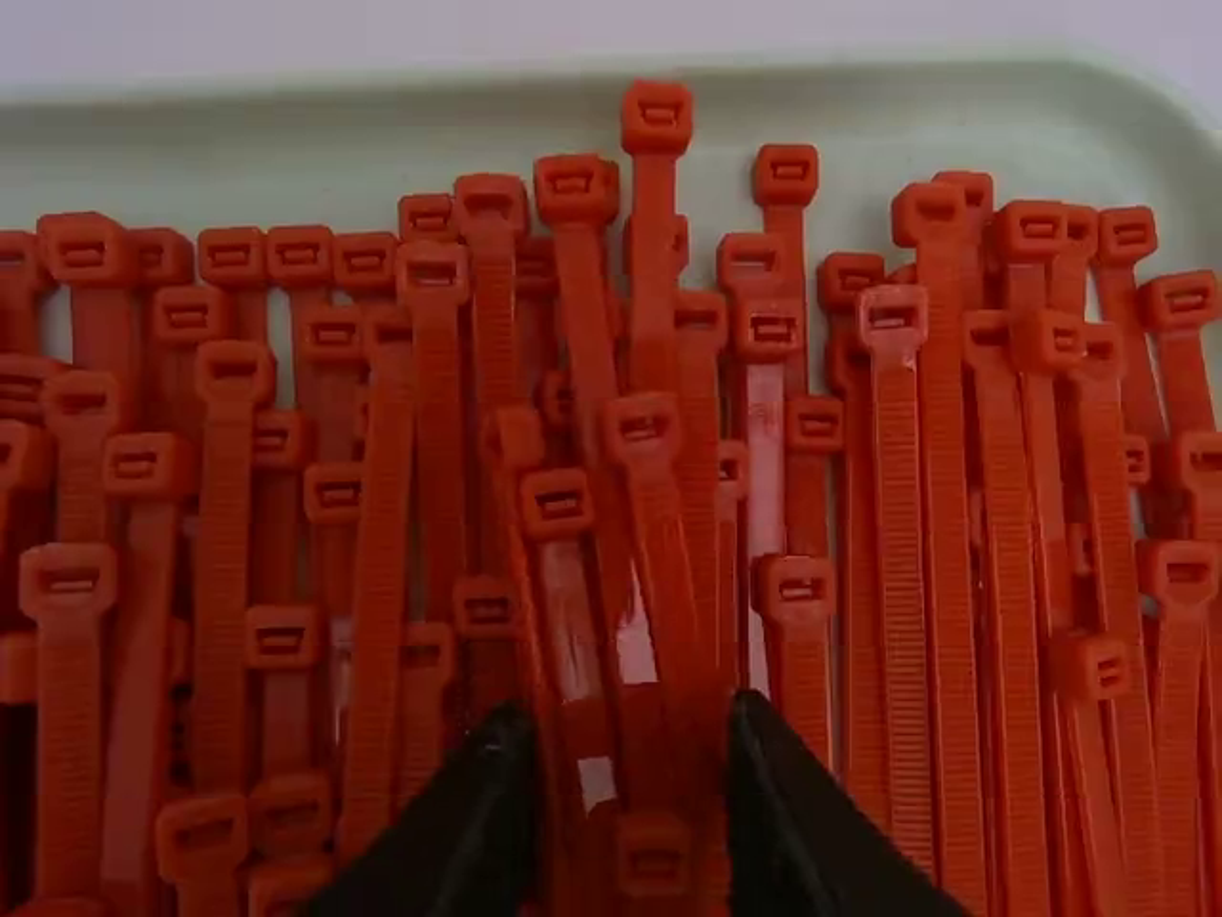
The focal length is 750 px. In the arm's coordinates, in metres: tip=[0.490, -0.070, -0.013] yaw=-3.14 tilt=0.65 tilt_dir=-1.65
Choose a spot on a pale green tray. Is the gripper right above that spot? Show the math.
Pale green tray: at (287, 132)
Where the gripper would land: (631, 736)
Offset right in the image ≈ -0.050 m
Offset up in the image ≈ 0.084 m
Image right, in the arm's axes = (cos(yaw), sin(yaw)) = (cos(-3.14), sin(-3.14)) = (-1.000, -0.002)
Image up, in the arm's axes = (-sin(yaw), cos(yaw)) = (0.002, -1.000)
Move = offset right × image right + offset up × image up = -0.050 × (-1.000, -0.002) + 0.084 × (0.002, -1.000) = (0.050, -0.084) m
Goal = tip + move = (0.490, -0.070) + (0.050, -0.084) = (0.540, -0.154) m
Distance to move = √(0.050² + (-0.084)²) = 0.098 m
Lined up (within 0.02 m)? 0.098 ≥ 0.02, so no
